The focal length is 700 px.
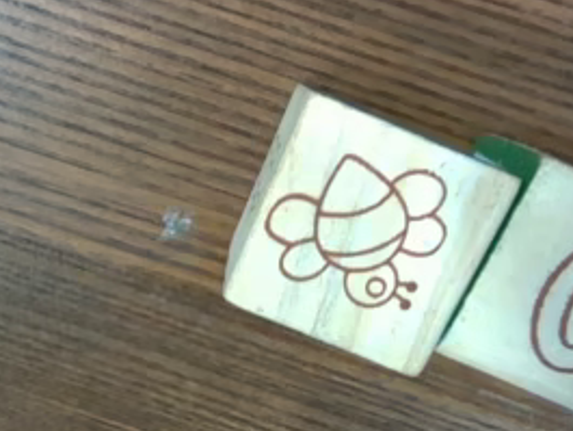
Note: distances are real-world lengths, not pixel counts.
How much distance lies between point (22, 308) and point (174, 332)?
0.029 m

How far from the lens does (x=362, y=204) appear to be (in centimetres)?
9.2

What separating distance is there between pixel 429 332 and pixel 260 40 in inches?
2.14

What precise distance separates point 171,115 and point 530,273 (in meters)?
0.062

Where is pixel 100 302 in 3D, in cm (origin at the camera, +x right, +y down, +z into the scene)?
(-3.4, 1.6, 12.6)

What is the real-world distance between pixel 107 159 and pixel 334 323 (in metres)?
0.051

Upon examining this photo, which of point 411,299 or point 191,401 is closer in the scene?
point 411,299

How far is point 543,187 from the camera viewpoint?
0.303ft

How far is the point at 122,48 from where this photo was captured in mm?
116

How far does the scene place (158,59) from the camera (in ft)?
0.383

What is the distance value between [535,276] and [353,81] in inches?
1.72

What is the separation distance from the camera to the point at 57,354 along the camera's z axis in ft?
0.420

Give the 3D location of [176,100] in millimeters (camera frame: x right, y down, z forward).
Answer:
(-19, -19, 118)

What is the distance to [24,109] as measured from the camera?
118 millimetres

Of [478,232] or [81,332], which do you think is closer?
[478,232]

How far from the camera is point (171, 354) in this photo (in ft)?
0.421

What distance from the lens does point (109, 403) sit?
13.1 centimetres

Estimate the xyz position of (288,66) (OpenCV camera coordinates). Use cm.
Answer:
(0.0, -2.4, 11.8)

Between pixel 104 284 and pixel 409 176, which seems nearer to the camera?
pixel 409 176

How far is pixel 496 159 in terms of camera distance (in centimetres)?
10.7
